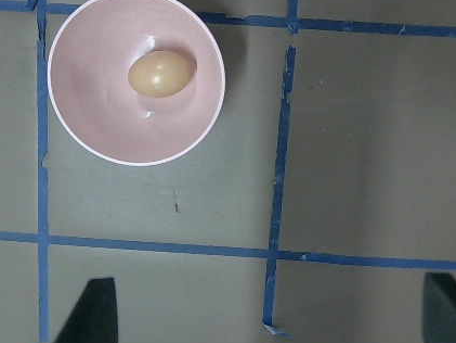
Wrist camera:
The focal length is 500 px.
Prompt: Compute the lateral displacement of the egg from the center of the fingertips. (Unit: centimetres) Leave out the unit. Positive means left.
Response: 7.3

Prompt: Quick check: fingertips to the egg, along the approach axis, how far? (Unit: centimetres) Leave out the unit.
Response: 30.3

